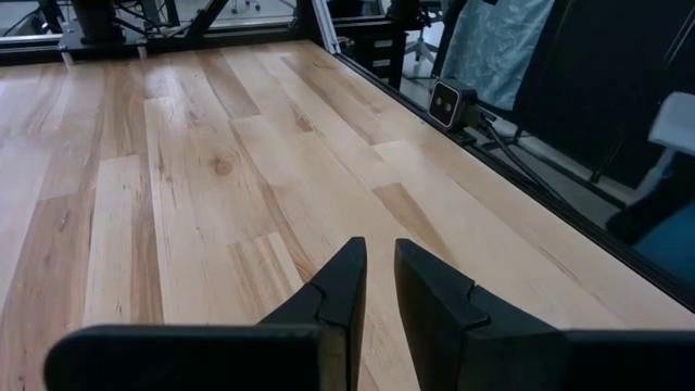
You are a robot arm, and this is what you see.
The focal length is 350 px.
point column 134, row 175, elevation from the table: 0.0 inches
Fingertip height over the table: 4.6 inches
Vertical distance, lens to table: 7.8 inches
